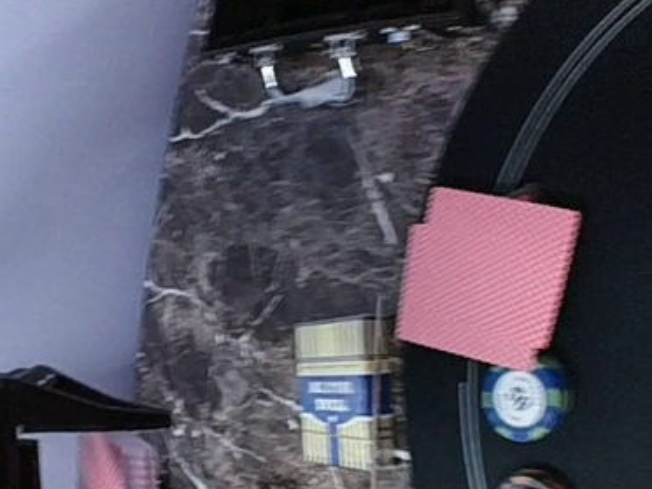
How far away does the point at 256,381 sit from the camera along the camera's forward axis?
0.459 metres

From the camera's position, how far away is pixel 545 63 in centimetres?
27.5

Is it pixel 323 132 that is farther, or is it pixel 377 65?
pixel 323 132

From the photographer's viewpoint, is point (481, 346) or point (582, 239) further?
point (481, 346)

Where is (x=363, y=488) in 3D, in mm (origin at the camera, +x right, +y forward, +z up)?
(23, 356, -153)

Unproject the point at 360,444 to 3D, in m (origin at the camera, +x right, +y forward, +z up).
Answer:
(0.019, 0.332, -0.115)

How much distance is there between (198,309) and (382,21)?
323mm

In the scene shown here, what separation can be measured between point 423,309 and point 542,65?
0.140 m

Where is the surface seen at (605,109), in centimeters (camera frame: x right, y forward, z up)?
(12.5, 24.8, 6.3)

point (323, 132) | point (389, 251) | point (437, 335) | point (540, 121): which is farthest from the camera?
point (323, 132)

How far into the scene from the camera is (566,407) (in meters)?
0.245

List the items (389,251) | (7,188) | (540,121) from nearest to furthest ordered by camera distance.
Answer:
(540,121), (389,251), (7,188)

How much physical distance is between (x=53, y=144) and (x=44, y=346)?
0.228m

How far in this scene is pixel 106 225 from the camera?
0.657 m

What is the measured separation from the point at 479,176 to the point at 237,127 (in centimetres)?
26.9

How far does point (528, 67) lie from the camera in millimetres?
283

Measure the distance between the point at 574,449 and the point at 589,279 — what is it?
78mm

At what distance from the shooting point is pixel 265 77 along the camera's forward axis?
1.587 ft

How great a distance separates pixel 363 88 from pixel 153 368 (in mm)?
397

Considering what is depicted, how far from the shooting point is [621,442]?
22.8cm

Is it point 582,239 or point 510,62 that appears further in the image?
point 510,62

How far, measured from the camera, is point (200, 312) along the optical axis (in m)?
0.541

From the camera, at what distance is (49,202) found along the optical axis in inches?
24.13
